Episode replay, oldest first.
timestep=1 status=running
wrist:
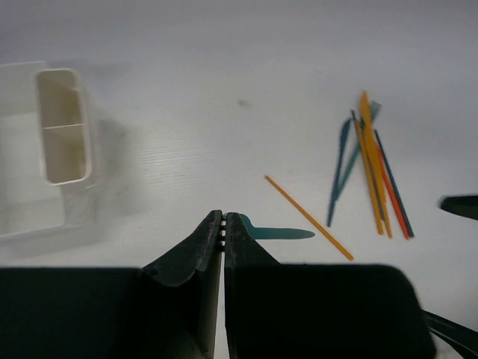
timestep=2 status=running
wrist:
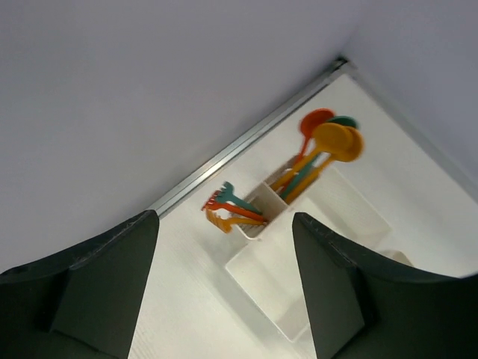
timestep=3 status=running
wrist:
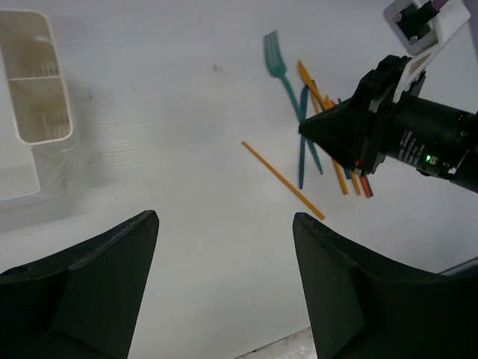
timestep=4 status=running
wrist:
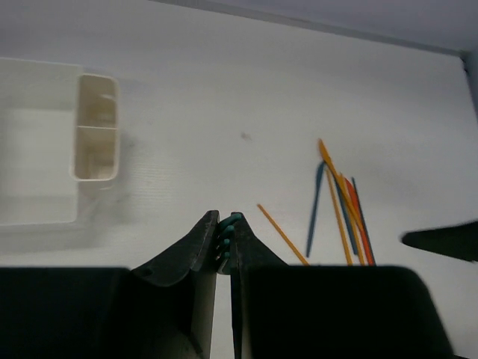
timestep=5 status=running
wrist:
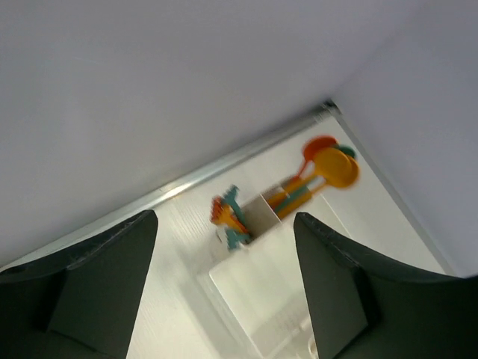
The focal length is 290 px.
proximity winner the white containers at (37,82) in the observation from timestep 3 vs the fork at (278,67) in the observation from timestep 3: The white containers.
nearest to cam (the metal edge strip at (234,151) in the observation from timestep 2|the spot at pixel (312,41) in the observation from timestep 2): The spot at pixel (312,41) in the observation from timestep 2.
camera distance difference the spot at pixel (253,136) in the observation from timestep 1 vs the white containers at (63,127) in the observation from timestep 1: 15.7 cm.
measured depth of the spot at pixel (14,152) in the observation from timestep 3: 36.5 cm.
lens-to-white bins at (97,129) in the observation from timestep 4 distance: 32.5 cm.
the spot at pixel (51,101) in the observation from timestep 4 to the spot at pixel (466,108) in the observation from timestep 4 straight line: 89.9 cm.
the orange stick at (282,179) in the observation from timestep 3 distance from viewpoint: 47.5 cm.
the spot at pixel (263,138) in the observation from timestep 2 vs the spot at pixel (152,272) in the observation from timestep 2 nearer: The spot at pixel (152,272) in the observation from timestep 2.
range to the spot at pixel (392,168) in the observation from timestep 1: 48.6 cm.
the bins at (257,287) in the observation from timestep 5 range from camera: 45.0 cm.
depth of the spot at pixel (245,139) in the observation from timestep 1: 46.3 cm.
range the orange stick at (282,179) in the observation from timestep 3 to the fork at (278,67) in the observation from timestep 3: 19.2 cm.
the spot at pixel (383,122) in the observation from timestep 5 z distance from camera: 57.3 cm.
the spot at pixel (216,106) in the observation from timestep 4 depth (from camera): 52.3 cm.
